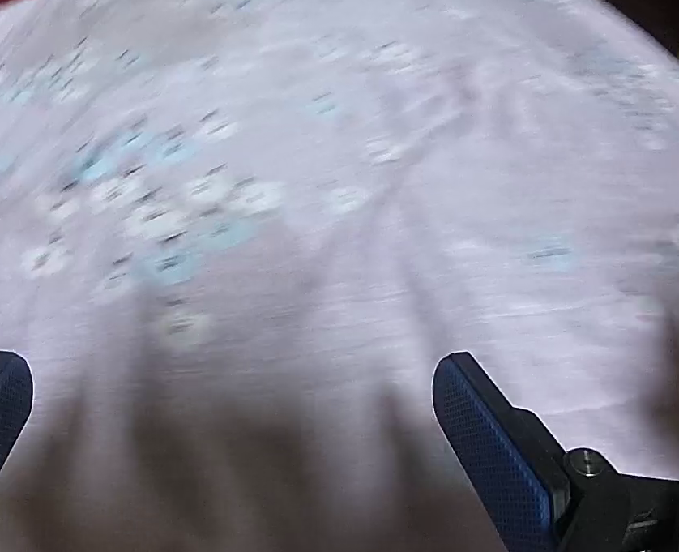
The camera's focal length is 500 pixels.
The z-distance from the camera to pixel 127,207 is 0.202 m.
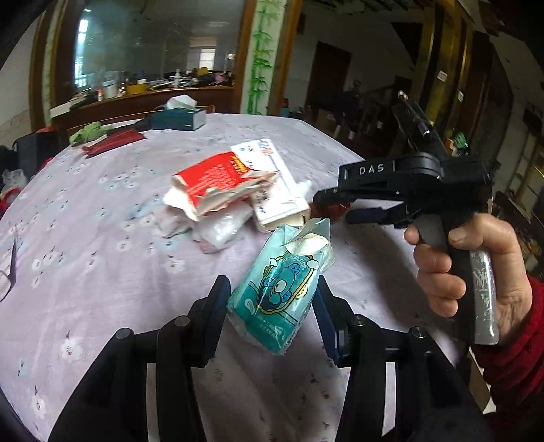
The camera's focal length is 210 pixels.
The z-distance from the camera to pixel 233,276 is 0.182 m.
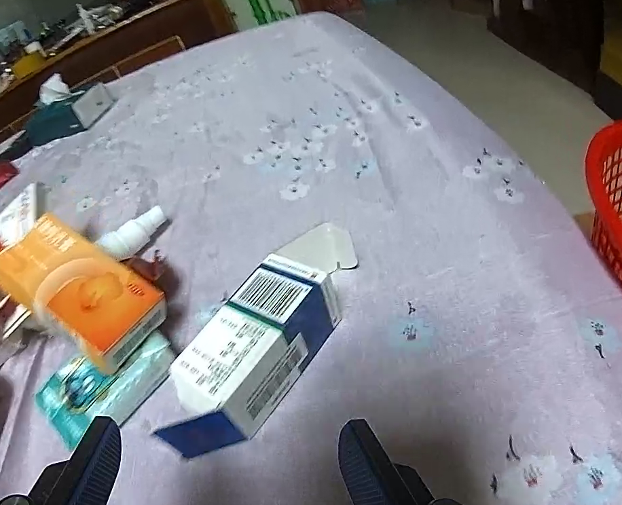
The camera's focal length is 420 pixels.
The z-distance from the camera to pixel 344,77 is 0.434 m.
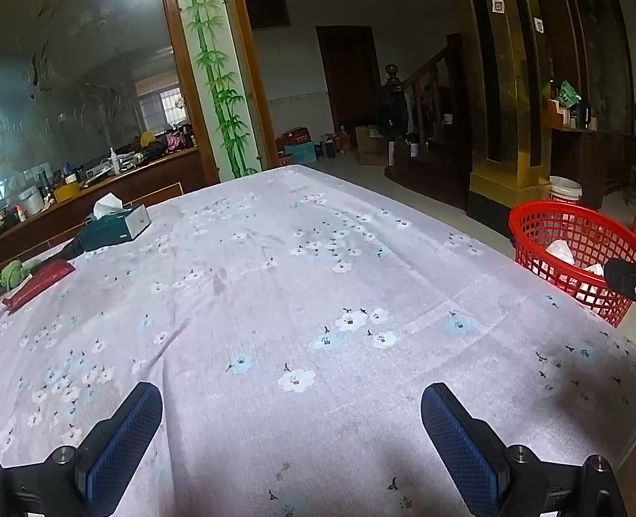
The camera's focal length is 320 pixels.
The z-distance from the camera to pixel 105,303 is 0.359 m.
